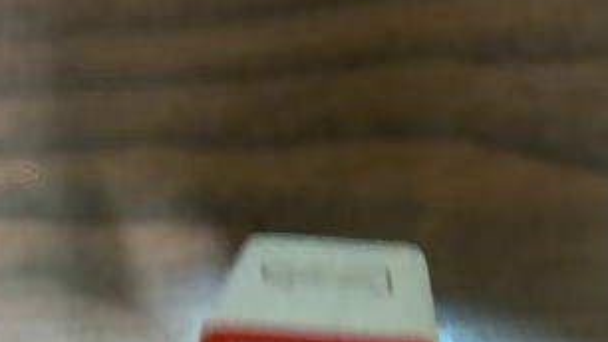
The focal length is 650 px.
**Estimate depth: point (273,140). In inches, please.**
The distance from the camera to point (273,140) is 4.2 inches.

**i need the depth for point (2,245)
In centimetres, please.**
The camera sees point (2,245) at a depth of 11.5 centimetres.

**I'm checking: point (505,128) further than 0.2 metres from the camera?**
no

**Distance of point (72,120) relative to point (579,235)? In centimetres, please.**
Going straight from point (579,235) to point (72,120) covers 8.6 centimetres.

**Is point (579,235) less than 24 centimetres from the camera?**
yes

